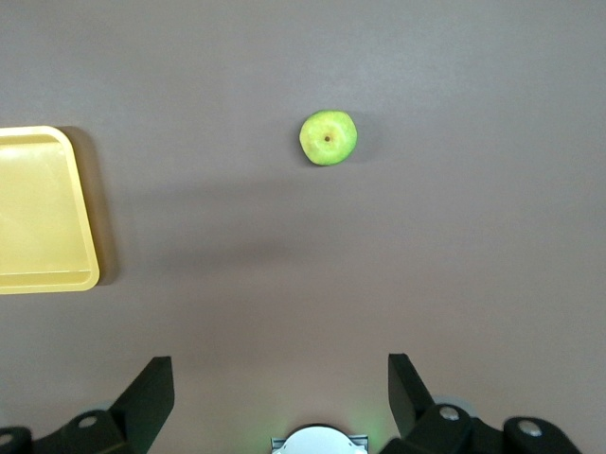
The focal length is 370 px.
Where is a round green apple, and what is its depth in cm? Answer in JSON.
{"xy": [329, 134], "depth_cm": 48.7}
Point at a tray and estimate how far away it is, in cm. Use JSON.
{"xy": [47, 250], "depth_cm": 61.1}
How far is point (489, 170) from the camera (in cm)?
55.5
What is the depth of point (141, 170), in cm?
57.2
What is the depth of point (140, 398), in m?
0.119
